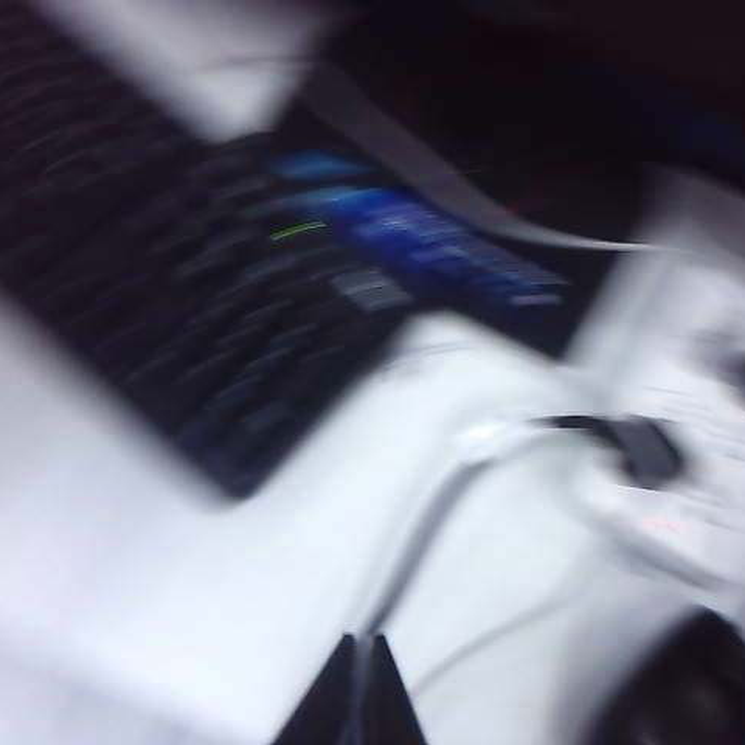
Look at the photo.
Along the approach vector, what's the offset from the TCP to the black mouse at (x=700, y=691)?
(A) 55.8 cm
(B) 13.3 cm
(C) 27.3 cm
B
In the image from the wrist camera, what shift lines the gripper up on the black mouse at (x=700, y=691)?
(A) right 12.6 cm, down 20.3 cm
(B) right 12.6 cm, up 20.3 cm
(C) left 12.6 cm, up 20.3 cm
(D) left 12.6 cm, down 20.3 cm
A
